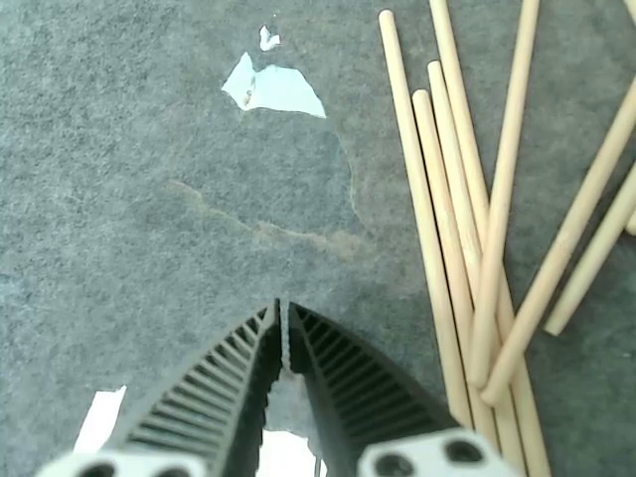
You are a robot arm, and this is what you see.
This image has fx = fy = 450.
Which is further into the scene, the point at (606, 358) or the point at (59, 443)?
the point at (59, 443)
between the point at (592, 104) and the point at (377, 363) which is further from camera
the point at (592, 104)
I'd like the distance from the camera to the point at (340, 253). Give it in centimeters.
approx. 15.6 cm
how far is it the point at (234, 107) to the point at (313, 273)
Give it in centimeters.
approx. 7.5 cm
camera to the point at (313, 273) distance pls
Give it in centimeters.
approx. 15.6 cm
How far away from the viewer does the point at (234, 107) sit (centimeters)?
approx. 17.9 cm
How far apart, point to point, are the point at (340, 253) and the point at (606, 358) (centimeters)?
approx. 8.6 cm
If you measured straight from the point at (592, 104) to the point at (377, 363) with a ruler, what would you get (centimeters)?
approx. 11.8 cm
